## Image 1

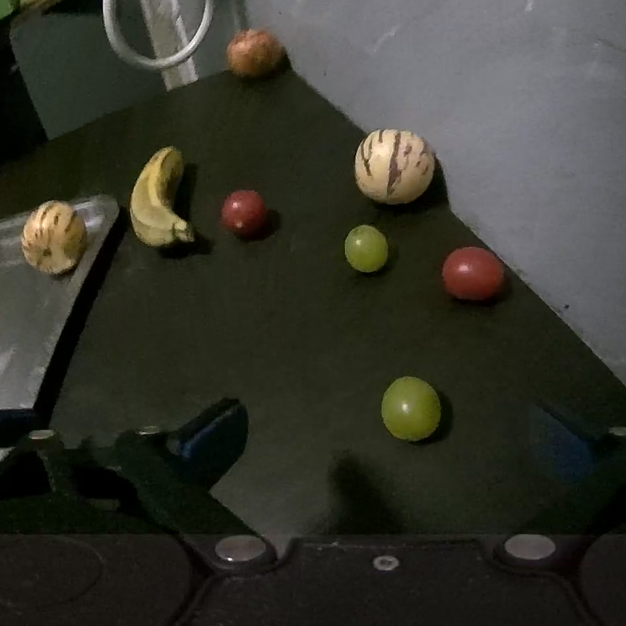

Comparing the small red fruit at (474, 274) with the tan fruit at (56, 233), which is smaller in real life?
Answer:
The small red fruit
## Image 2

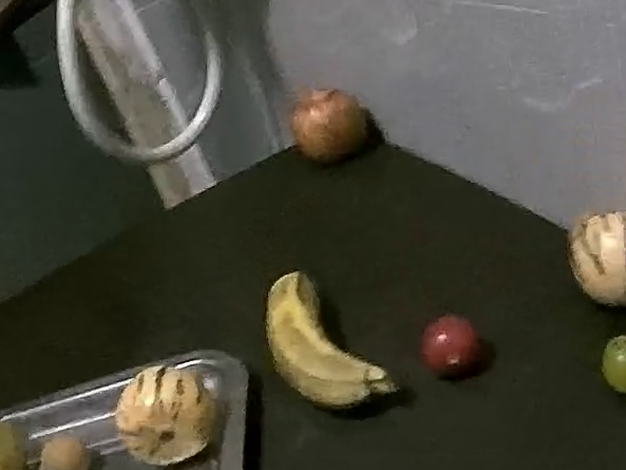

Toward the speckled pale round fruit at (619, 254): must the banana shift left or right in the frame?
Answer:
Right
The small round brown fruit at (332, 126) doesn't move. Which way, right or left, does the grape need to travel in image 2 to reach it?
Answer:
Left
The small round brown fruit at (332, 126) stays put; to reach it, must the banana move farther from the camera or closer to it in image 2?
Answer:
Farther
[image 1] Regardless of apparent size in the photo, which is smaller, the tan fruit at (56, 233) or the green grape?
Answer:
The green grape
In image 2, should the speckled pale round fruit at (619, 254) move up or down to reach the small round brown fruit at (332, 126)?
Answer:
Up
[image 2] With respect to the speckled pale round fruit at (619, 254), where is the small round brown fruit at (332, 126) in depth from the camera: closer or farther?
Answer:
Farther
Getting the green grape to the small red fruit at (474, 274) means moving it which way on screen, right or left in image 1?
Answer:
Right
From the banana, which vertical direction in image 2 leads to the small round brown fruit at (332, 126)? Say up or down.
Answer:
Up
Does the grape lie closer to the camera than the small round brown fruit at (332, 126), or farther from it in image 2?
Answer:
Closer
